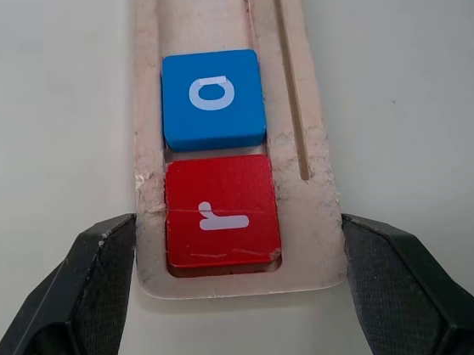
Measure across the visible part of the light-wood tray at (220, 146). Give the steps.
True size ≈ 6.0 cm
Edge pixels: (135, 147), (327, 145)
Size in pixels = sqrt((327 - 135)^2 + (147 - 145)^2) = 192 px
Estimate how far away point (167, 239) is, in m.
0.10
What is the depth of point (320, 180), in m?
0.10
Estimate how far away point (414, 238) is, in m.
0.07
